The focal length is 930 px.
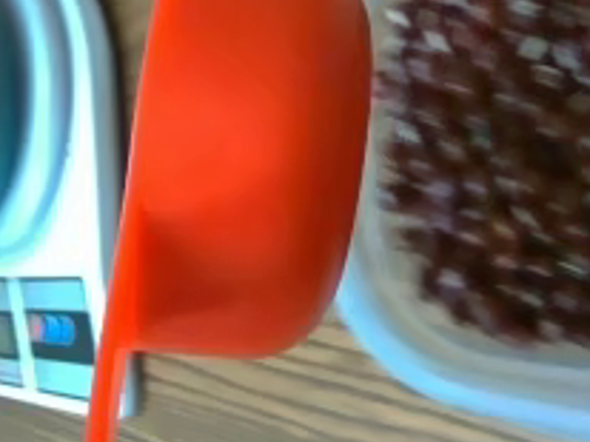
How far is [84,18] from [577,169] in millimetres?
249

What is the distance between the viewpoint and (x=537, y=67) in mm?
200

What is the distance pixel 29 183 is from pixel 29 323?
0.077 metres

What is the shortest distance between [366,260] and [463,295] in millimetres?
21

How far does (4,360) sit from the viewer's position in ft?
1.489

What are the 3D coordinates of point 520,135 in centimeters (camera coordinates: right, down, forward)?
(4.5, -1.8, 20.1)

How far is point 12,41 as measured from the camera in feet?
1.241

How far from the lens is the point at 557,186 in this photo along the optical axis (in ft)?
0.648

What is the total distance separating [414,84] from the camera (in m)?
0.211

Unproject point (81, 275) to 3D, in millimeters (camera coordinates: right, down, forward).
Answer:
(-92, 23, 388)

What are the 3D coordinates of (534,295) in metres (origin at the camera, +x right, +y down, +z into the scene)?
(0.046, 0.015, 0.197)

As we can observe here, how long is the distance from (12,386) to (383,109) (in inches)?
12.04

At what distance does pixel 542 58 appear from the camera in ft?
0.654

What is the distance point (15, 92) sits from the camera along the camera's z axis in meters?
0.375

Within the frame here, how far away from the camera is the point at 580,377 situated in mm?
177

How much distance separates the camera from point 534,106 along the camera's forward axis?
20.0 cm

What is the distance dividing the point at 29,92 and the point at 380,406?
7.55 inches
